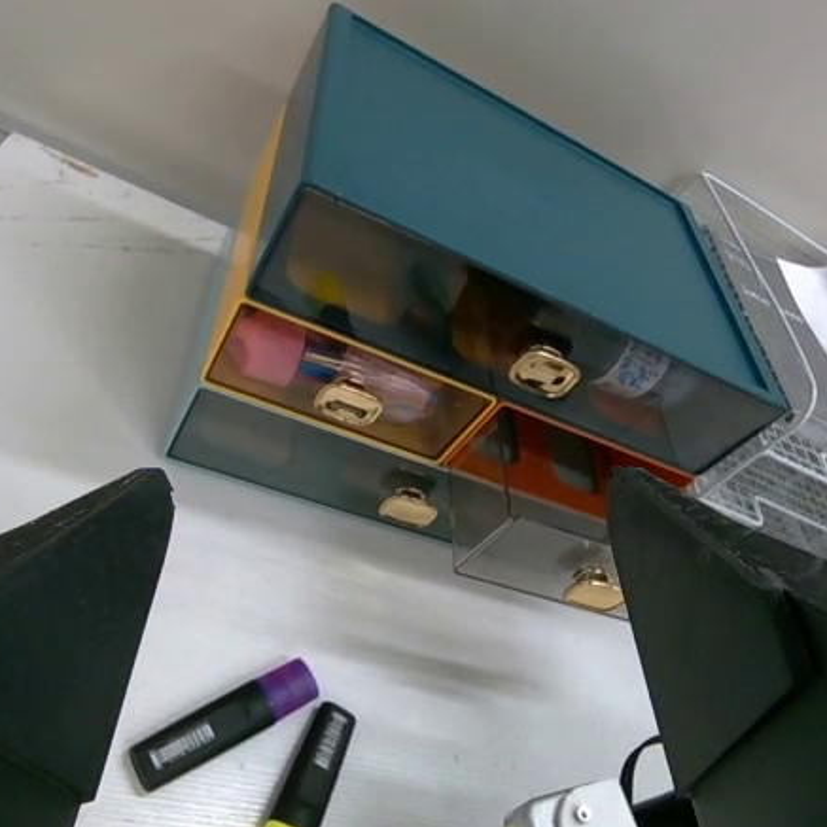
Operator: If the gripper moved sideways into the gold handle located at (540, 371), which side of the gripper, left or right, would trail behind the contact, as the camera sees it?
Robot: left
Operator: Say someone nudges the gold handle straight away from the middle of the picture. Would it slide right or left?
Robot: right
